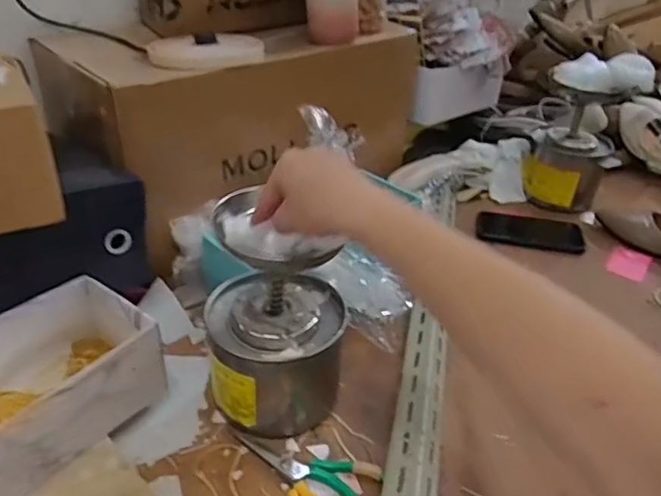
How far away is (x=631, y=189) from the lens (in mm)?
1051

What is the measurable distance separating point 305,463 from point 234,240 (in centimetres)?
22.4

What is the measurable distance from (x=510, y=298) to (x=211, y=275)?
18.11 inches

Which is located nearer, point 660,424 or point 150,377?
point 660,424

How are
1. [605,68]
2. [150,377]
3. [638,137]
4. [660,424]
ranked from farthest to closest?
[638,137] > [605,68] > [150,377] > [660,424]

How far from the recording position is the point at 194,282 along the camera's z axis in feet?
2.39

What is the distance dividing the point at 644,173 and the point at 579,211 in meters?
0.19

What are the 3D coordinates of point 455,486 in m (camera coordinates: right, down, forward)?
(0.119, 0.226, 0.558)

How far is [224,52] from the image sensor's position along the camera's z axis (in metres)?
0.75

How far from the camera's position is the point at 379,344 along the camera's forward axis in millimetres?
698

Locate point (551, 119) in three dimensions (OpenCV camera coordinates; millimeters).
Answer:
(472, -276, 1231)

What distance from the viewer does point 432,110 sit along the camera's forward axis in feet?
3.28

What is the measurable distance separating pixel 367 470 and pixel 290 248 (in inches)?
8.94

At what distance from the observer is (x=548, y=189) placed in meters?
0.99

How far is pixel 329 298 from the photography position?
2.028 ft

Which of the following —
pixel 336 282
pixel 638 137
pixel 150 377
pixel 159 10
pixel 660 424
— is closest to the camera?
pixel 660 424

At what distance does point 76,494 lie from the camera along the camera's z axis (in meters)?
0.51

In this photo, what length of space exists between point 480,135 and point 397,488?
2.682 feet

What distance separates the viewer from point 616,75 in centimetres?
89.0

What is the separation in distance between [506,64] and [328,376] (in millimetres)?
694

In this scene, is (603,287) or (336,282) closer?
(336,282)

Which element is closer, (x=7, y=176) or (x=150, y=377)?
(x=7, y=176)

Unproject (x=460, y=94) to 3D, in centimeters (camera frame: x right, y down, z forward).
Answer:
(23.1, -27.2, 102.0)
